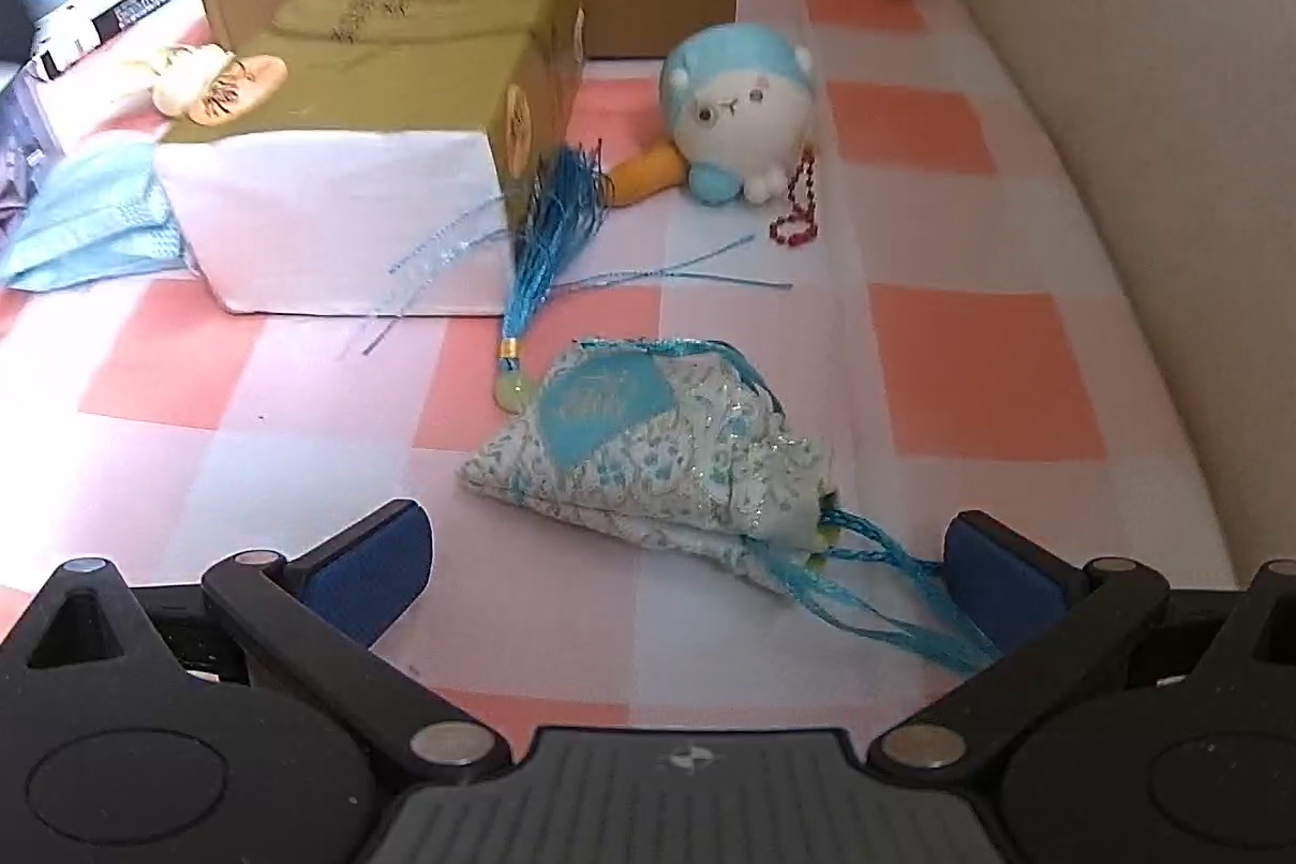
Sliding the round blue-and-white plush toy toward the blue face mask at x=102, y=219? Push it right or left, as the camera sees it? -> Left.
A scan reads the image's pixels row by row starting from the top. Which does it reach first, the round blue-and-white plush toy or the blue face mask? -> The round blue-and-white plush toy.
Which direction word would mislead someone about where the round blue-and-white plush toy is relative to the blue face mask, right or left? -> Left.
